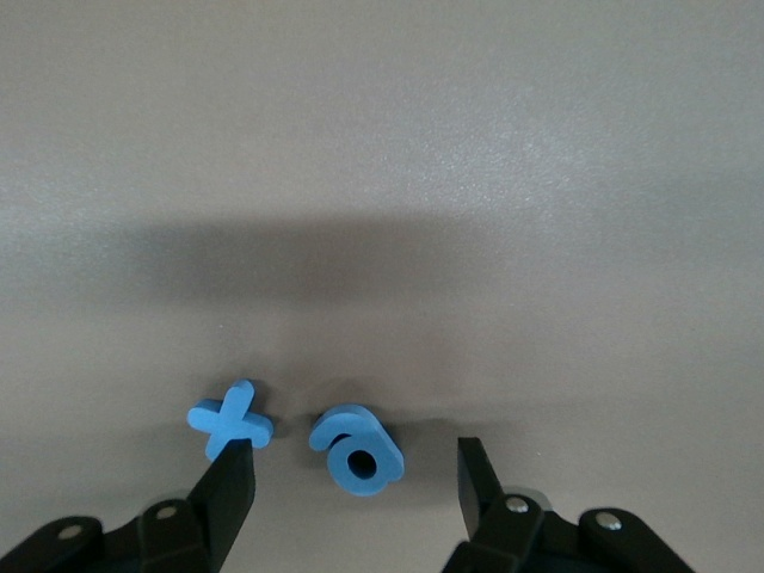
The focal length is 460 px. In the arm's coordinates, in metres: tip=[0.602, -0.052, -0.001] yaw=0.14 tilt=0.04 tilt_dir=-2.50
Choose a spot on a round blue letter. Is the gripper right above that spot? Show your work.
Round blue letter: at (356, 449)
Spot straight below the gripper: (354, 456)
Gap right in the image ~ 0.000 m
Gap up in the image ~ 0.003 m
Image right, in the arm's axes = (cos(yaw), sin(yaw)) = (cos(0.14), sin(0.14)) = (0.990, 0.140)
Image up, in the arm's axes = (-sin(yaw), cos(yaw)) = (-0.140, 0.990)
Move = gap right * image right + gap up * image up = 0.000 * (0.990, 0.140) + 0.003 * (-0.140, 0.990) = (0.000, 0.003) m
Target = tip + move = (0.602, -0.052) + (0.000, 0.003) = (0.602, -0.049) m
Length of the move = sqrt(0.000**2 + 0.003**2) = 0.003 m
Lined up (within 0.02 m)? 0.003 < 0.02, so yes
